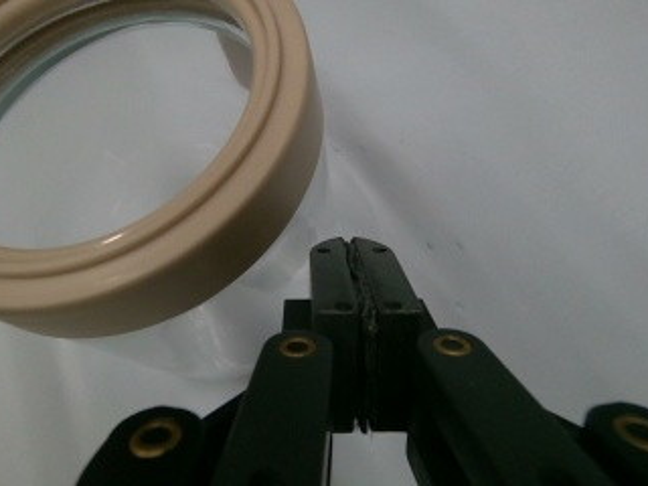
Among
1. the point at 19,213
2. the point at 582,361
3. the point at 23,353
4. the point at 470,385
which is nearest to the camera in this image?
the point at 470,385

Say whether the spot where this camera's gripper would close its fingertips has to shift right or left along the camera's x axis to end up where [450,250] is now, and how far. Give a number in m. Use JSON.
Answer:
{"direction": "right", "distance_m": 0.039}

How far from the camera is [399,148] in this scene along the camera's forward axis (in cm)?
17.4

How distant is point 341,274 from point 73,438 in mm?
117

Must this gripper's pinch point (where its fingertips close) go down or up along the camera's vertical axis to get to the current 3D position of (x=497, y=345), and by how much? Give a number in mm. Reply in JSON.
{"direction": "down", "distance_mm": 24}

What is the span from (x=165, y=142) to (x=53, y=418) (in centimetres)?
11.5

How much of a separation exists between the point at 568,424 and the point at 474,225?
0.336 ft

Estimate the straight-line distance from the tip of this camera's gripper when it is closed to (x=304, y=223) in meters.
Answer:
0.06

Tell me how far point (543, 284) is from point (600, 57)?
3.99 inches

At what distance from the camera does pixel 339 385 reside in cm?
7.8

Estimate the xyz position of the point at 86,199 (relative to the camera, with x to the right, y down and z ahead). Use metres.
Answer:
(-0.100, -0.018, 0.181)

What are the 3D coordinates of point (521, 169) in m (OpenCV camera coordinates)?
(0.073, -0.027, 0.164)

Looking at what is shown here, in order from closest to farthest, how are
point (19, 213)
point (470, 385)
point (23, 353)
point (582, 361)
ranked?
point (470, 385), point (582, 361), point (23, 353), point (19, 213)

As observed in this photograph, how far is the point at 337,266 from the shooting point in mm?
97

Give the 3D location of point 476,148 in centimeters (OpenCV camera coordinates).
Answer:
(5.8, -3.6, 16.9)

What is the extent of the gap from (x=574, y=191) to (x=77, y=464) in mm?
194

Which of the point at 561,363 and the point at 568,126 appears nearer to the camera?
the point at 561,363

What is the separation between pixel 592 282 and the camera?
5.72 inches

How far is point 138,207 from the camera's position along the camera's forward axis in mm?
177

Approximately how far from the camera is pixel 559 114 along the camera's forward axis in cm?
17.1

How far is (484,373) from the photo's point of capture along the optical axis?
0.06 meters

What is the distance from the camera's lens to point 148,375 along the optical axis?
0.15 meters

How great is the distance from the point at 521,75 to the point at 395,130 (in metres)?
0.06

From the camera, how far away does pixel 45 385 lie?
0.498 feet

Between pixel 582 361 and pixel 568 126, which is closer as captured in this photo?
pixel 582 361

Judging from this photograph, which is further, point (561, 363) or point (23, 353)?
point (23, 353)

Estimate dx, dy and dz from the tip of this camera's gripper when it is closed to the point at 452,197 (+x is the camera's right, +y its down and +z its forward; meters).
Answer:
(0.042, -0.025, 0.050)
